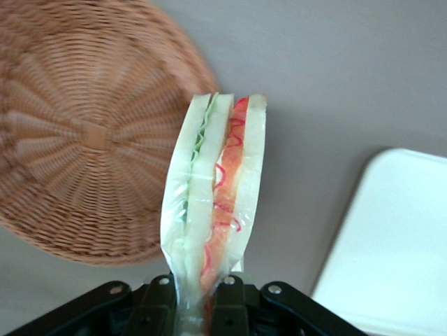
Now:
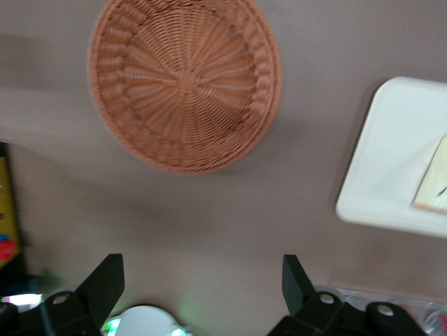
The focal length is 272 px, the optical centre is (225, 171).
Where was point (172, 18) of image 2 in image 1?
[70, 47]
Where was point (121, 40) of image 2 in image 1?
out of view
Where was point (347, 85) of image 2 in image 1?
[327, 152]
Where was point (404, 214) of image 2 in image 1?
[400, 317]
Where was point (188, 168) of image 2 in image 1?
[96, 258]
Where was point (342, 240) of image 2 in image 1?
out of view
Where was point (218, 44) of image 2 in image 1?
[138, 88]
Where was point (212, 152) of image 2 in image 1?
[134, 235]
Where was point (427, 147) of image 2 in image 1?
[435, 238]
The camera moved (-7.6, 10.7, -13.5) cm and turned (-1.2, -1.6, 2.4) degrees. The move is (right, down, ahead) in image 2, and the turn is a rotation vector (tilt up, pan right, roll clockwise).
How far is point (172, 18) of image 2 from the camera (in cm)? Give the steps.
In image 1: (70, 47)
Lens distortion: small
With the camera's turn undone = (70, 47) rotated by (1.2, 1.6, -2.4) degrees = (73, 48)
Shift in x = 73 - 172 = -99 px
Pixels from centre = 73 - 225 = -152 px
Depth = (focal length · move right - pixels from centre · move ahead) / shift = (272 · (-7.6) - (-152) · (-13.5)) / (-99) = (-2067.2 - 2052) / (-99) = -4119.2 / (-99) = 41.6 cm
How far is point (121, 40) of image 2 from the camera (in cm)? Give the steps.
In image 1: out of view, so can't triangulate
Estimated depth ≈ 41.7 cm
